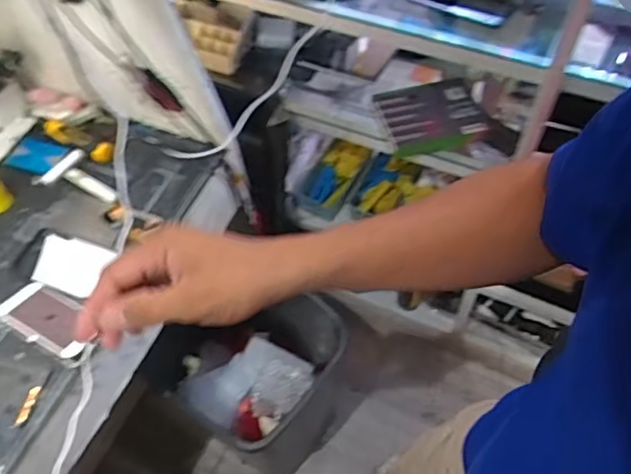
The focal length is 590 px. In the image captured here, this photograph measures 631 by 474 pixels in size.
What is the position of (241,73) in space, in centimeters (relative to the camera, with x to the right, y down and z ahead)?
(-16.0, -35.4, 126.9)

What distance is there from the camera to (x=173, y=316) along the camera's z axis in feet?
1.254

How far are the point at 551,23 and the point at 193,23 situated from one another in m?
0.734

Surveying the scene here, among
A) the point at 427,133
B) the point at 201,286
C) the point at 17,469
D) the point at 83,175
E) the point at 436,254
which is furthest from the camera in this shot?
the point at 427,133

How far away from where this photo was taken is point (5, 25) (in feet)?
2.895

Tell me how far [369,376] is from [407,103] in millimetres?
724

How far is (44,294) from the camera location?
0.789 metres

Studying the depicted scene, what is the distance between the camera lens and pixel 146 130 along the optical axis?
94.8cm

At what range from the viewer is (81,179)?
0.887 meters

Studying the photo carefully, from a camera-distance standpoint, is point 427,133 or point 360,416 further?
point 360,416

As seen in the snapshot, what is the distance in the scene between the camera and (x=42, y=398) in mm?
721

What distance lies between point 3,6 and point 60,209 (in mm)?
295

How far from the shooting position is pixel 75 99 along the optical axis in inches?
37.31

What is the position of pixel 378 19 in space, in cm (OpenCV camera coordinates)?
(10.1, -35.3, 95.0)

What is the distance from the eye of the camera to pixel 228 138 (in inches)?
33.95

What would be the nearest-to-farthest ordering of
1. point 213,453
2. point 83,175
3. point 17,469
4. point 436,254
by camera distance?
1. point 436,254
2. point 17,469
3. point 83,175
4. point 213,453

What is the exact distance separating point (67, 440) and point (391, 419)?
0.912 metres

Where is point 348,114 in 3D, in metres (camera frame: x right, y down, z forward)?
(0.087, -0.328, 1.568)

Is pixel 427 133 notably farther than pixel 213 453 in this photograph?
No

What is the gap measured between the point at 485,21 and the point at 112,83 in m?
0.580

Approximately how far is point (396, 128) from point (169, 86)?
45.6 cm

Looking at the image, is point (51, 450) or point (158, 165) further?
point (158, 165)

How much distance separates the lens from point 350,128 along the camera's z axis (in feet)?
3.798
